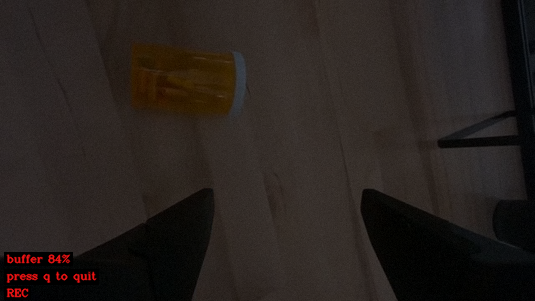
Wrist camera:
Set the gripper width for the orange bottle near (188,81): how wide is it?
1.6 in
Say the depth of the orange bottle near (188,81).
6.8 in
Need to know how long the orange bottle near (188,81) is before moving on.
2.8 in
